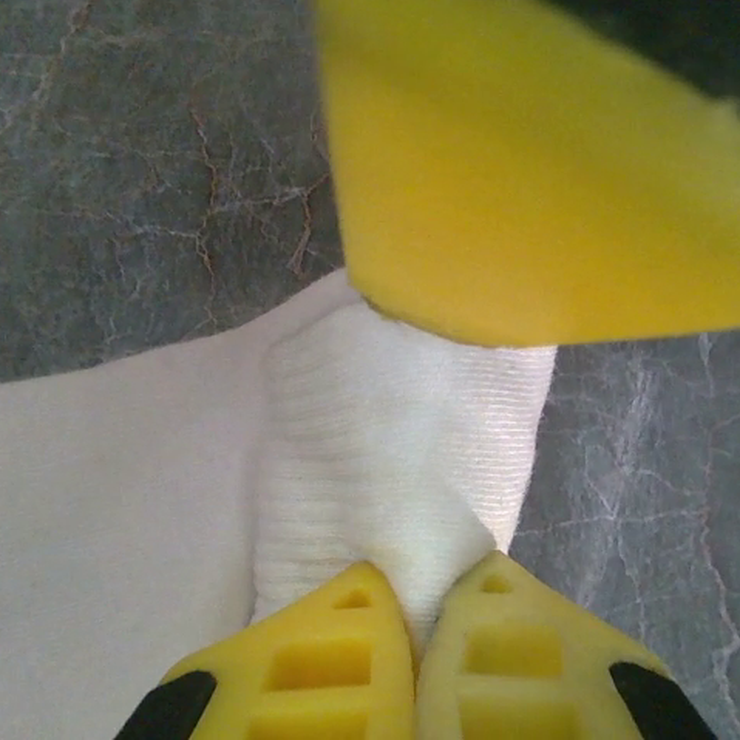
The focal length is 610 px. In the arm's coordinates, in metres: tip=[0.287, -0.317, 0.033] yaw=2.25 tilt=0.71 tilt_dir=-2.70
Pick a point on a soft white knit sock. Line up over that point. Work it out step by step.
Soft white knit sock: at (141, 499)
Going straight down, the gripper lands at: (407, 581)
Offset right in the picture ≈ -0.049 m
Offset up in the picture ≈ 0.015 m
Picture right, in the arm's axes = (cos(yaw), sin(yaw)) = (cos(2.25), sin(2.25)) = (-0.628, 0.778)
Picture up, in the arm's axes = (-sin(yaw), cos(yaw)) = (-0.778, -0.628)
Move = offset right * picture right + offset up * picture up = -0.049 * (-0.628, 0.778) + 0.015 * (-0.778, -0.628) = (0.019, -0.048) m
Goal = tip + move = (0.287, -0.317) + (0.019, -0.048) = (0.306, -0.365) m
Distance to move = sqrt(0.019^2 + (-0.048)^2) = 0.052 m
Lined up before the move (within 0.02 m)? 0.052 >= 0.02, so no
